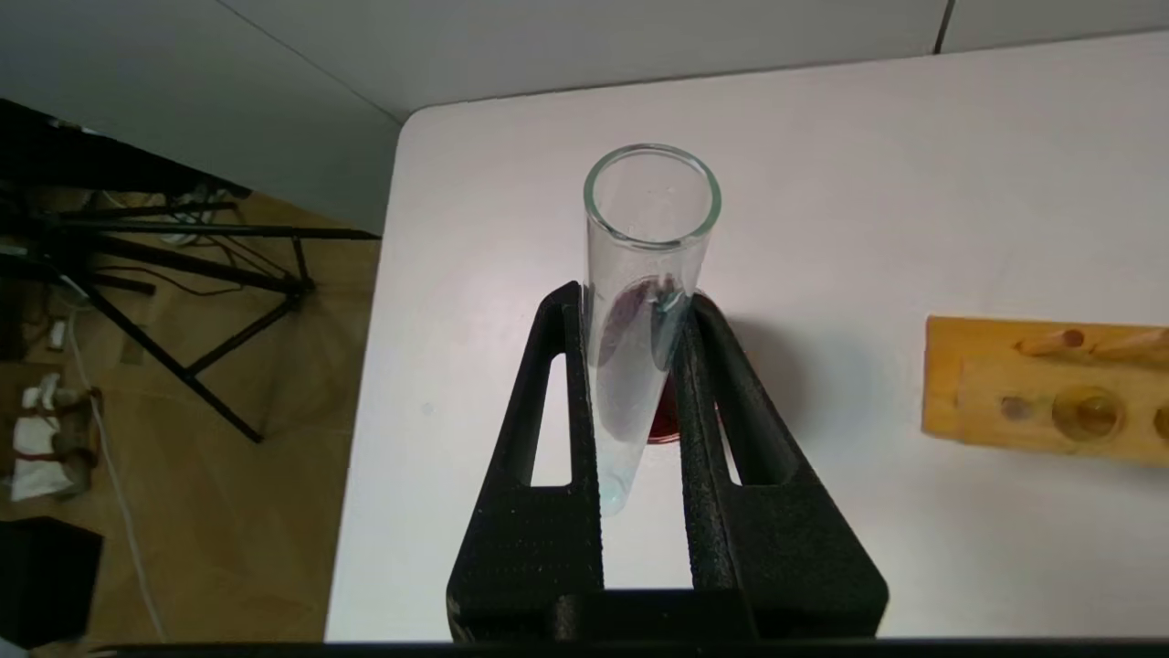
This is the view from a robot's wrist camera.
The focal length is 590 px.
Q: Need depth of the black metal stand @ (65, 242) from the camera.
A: About 1084 mm.
